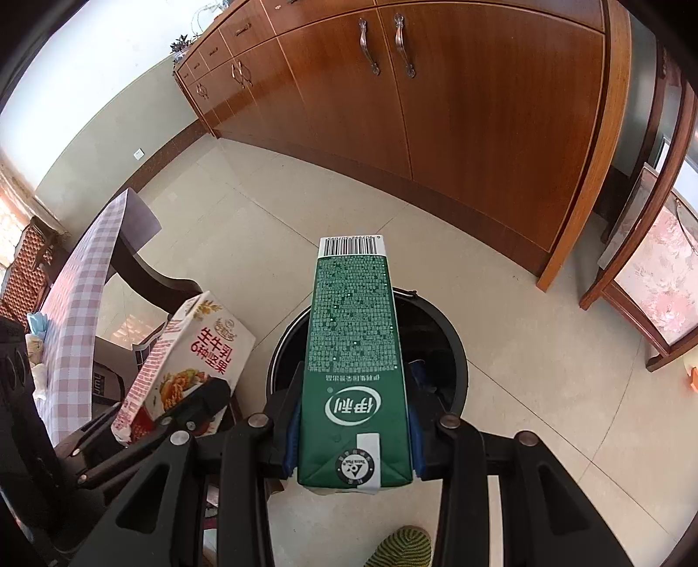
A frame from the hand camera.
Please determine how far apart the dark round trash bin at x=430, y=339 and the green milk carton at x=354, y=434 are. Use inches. 11.5 in.
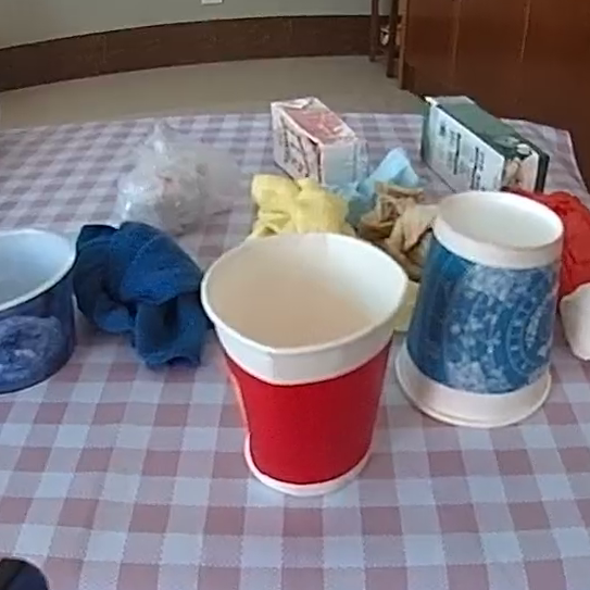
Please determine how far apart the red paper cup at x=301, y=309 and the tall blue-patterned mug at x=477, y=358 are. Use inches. 3.5 in.
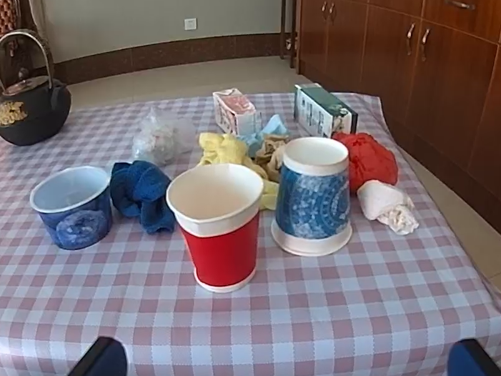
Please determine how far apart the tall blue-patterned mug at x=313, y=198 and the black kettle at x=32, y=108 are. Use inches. 18.9 in.
